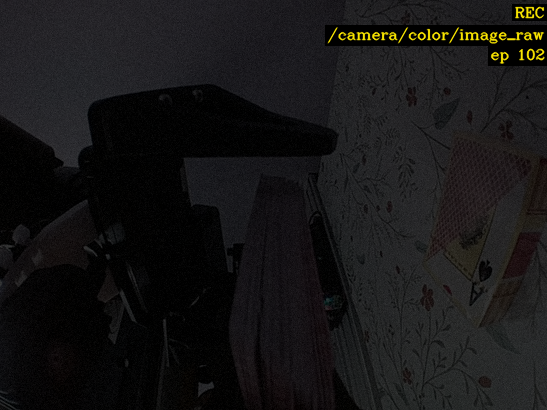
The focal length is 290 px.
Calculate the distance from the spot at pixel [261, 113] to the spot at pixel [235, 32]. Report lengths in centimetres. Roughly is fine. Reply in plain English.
Close to 41 centimeters.
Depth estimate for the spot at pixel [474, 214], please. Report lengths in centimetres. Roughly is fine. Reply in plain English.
Somewhere near 13 centimeters.
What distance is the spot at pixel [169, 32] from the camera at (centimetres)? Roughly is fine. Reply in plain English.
About 42 centimeters.
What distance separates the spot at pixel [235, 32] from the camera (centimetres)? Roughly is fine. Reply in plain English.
The spot at pixel [235, 32] sits about 43 centimeters away.
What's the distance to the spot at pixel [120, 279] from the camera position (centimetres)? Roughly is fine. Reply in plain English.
That's 13 centimeters.
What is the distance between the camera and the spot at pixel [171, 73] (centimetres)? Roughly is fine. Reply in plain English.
About 46 centimeters.
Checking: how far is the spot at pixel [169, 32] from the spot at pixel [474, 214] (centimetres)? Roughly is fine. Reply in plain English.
About 50 centimeters apart.
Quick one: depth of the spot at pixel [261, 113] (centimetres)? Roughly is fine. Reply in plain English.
Roughly 11 centimeters.
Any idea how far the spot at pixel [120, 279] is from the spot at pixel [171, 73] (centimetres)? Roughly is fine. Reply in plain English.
Roughly 44 centimeters in a straight line.
